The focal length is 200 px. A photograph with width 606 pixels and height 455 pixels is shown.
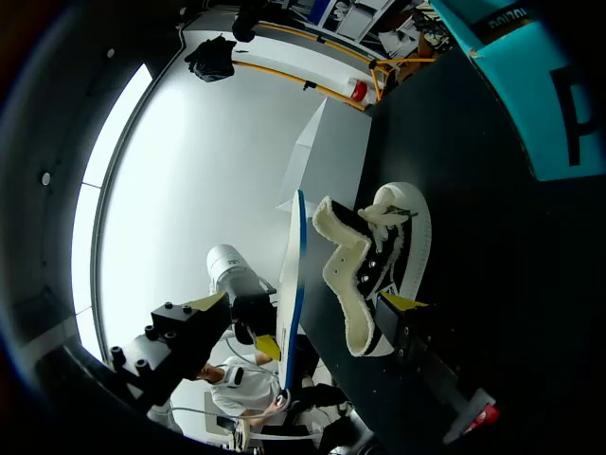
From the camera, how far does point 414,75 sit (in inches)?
12.03

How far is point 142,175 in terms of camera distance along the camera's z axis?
129.9cm

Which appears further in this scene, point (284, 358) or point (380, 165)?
point (380, 165)

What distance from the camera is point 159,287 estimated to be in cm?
131.4

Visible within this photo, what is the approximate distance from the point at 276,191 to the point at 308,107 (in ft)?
3.004

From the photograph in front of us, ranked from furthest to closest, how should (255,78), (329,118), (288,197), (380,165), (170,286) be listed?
(255,78) > (170,286) > (288,197) > (329,118) > (380,165)

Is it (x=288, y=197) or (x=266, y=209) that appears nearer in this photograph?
(x=288, y=197)

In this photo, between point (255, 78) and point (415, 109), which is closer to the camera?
point (415, 109)

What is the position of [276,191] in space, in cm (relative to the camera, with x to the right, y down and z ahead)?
(-23.9, -28.2, 164.2)

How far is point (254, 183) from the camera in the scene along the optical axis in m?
1.593

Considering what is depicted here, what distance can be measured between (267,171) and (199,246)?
0.847m

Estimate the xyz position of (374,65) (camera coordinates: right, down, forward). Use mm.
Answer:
(664, -1517, 1353)

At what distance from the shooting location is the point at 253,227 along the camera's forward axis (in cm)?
158.2

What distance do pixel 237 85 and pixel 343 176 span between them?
1.824 m

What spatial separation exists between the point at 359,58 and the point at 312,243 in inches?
75.94

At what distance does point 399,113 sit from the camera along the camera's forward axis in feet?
1.169

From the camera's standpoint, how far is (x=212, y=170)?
58.79 inches

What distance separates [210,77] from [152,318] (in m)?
1.596

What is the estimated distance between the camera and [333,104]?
44.3 centimetres

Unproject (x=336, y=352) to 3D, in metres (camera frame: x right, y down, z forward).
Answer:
(0.066, 0.260, 0.348)

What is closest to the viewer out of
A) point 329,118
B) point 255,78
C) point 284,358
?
point 284,358

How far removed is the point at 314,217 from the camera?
0.893 ft

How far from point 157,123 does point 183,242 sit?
3.899 ft
